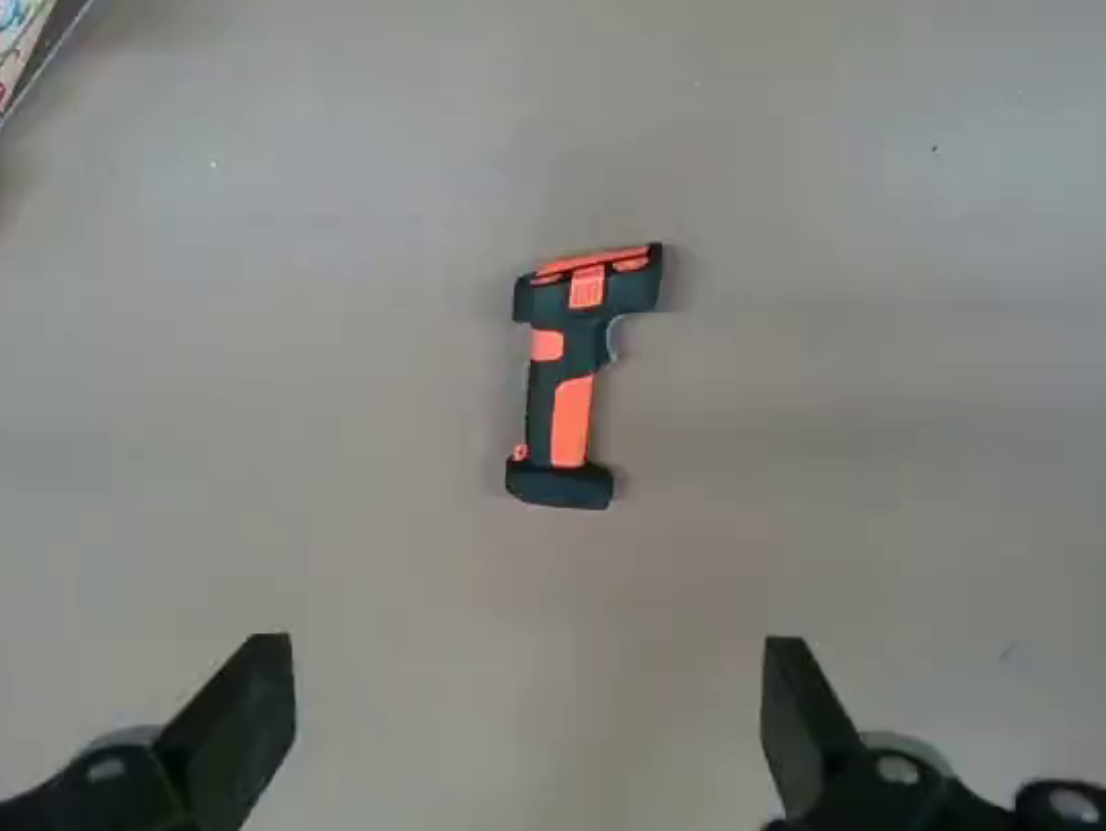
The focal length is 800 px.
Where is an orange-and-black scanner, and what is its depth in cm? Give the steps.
Pixel: (568, 301)
Opposite edges: (578, 506), (589, 256)
Apparent size = sqrt((589 - 578)^2 + (506 - 256)^2) = 250 px
Real size ≈ 18.4 cm
Depth = focal length * real size / apparent size = 800 * 18.4 / 250 = 58.9 cm
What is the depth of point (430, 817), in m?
0.674
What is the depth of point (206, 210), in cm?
57.1
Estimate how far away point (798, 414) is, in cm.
59.7
